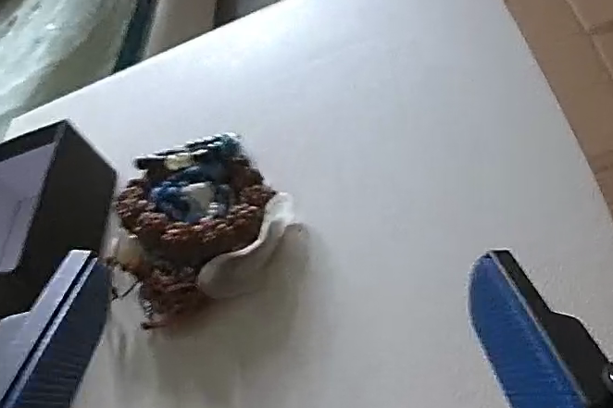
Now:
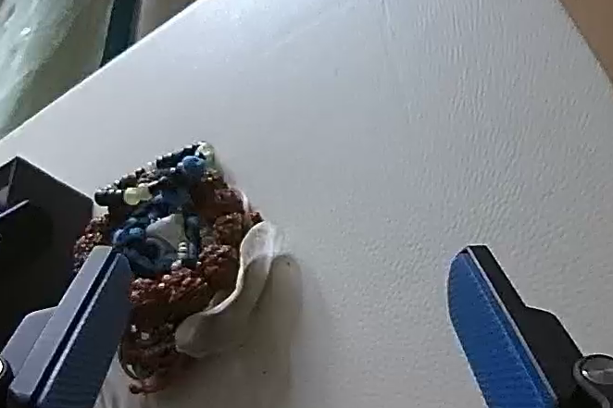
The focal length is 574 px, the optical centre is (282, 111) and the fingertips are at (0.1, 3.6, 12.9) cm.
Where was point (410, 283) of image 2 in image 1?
[405, 256]
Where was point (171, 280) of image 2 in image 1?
[206, 226]
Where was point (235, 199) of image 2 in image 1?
[259, 177]
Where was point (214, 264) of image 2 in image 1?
[243, 218]
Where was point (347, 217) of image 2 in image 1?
[354, 200]
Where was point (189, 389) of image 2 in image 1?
[198, 327]
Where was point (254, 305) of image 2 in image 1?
[266, 260]
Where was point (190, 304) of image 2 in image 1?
[219, 246]
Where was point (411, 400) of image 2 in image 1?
[398, 338]
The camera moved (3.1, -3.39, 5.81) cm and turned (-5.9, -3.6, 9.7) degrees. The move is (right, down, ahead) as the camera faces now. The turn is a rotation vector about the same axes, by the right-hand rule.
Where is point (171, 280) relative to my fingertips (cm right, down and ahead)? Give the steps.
Same point in image 1: (206, 226)
Lens distortion: small
With the camera's turn undone = (206, 226) rotated by (5.9, 3.6, -9.7) degrees = (258, 173)
Parallax in y = 173 - 280 = -107 px
Pixels from centre = 173 - 111 = 62 px
Depth = (focal length × move down - pixels from centre × move ahead) / parallax = (574 × (-3.39) - 62 × 5.81) / (-107) = (-1945.86 - 360.22) / (-107) = -2306.08 / (-107) = 21.6 cm
Right of the camera ≈ -4.3 cm
Down from the camera ≈ 6.7 cm
Offset = (right, down, depth) - fingertips = (-4.3, 6.7, 21.6) - (0.1, 3.6, 12.9) = (-4.4, 3.1, 8.7) cm
Between the fingers? no
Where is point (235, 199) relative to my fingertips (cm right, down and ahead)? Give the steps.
Same point in image 1: (259, 177)
Lens distortion: small
With the camera's turn undone = (259, 177) rotated by (5.9, 3.6, -9.7) degrees = (301, 118)
Parallax in y = 118 - 199 = -81 px
Pixels from centre = 118 - 111 = 7 px
Depth = (focal length × move down - pixels from centre × move ahead) / parallax = (574 × (-3.39) - 7 × 5.81) / (-81) = (-1945.86 - 40.67) / (-81) = -1986.53 / (-81) = 24.5 cm
Right of the camera = (x - centre x) × depth / focal length = (235 - 282) × 24.5 / 574 = -2.0 cm
Down from the camera = (y - centre y) × depth / focal length = (199 - 111) × 24.5 / 574 = 3.8 cm
Offset = (right, down, depth) - fingertips = (-2.0, 3.8, 24.5) - (0.1, 3.6, 12.9) = (-2.1, 0.2, 11.6) cm
Between the fingers? no
